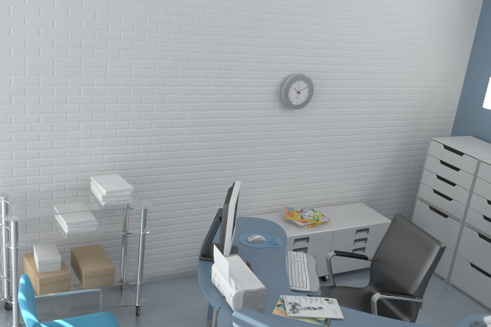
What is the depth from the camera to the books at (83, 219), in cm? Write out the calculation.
Edge pixels: (65, 216), (96, 219)
Physical size across the line of sight ≈ 20.1 cm
Size in pixels = √((96 - 65)² + (219 - 216)²) = 31 px
Focal length ≈ 630 px
Distance from the camera = focal length × physical size / size in pixels = 630 × 20.1 / 31 = 408.5 cm
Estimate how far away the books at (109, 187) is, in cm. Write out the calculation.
Edge pixels: (90, 187), (133, 187)
Physical size across the line of sight ≈ 28.4 cm
Size in pixels = 133 - 90 = 43 px
Distance from the camera = focal length × physical size / size in pixels = 630 × 28.4 / 43 = 416.1 cm
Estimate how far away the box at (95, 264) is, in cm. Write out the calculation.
Edge pixels: (71, 266), (114, 266)
Physical size across the line of sight ≈ 29.2 cm
Size in pixels = 114 - 71 = 43 px
Distance from the camera = focal length × physical size / size in pixels = 630 × 29.2 / 43 = 427.8 cm
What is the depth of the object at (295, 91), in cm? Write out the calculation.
Edge pixels: (297, 73), (297, 109)
Physical size across the line of sight ≈ 27.7 cm
Size in pixels = 109 - 73 = 36 px
Distance from the camera = focal length × physical size / size in pixels = 630 × 27.7 / 36 = 484.8 cm
